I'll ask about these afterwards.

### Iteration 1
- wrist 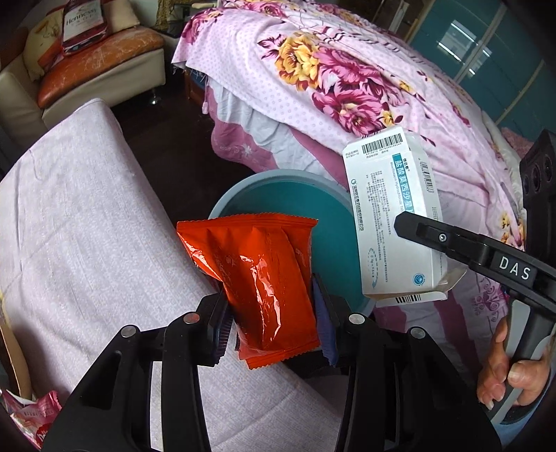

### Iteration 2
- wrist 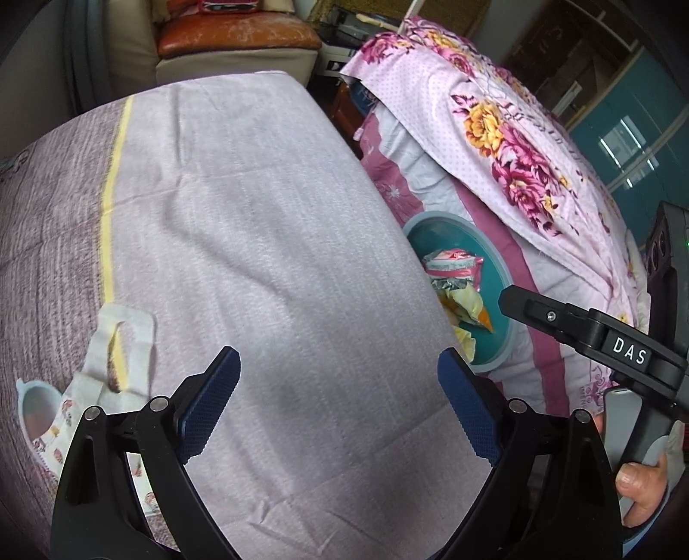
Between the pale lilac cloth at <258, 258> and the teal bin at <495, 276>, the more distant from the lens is the teal bin.
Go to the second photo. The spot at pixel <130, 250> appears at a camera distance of 15.5 cm.
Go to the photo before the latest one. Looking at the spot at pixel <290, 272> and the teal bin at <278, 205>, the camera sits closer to the spot at pixel <290, 272>.
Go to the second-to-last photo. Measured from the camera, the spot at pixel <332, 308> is 8.6 cm away.
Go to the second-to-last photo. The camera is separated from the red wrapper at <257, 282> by 10.2 cm.
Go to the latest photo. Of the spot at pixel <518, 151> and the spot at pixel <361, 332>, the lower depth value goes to the spot at pixel <361, 332>.
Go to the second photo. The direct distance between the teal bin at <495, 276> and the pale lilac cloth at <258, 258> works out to 37.3 cm.
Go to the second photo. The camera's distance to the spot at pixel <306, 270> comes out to 19.5 cm.
